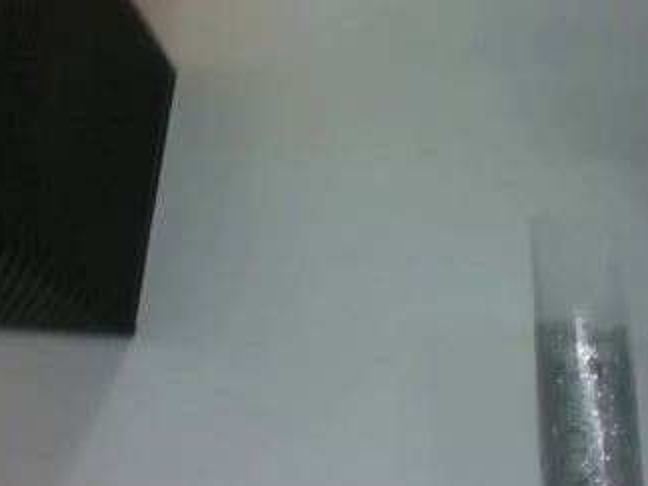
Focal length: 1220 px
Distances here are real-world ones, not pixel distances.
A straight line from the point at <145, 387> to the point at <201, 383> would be 1.4 cm long.
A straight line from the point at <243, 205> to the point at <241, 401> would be 4.8 cm long.
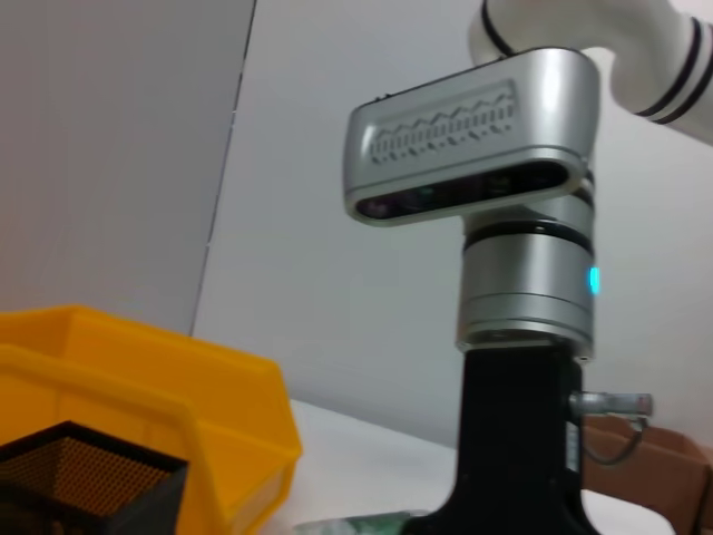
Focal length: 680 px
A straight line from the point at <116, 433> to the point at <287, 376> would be 48.0 cm long.
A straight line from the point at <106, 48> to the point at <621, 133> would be 230.7 cm long.
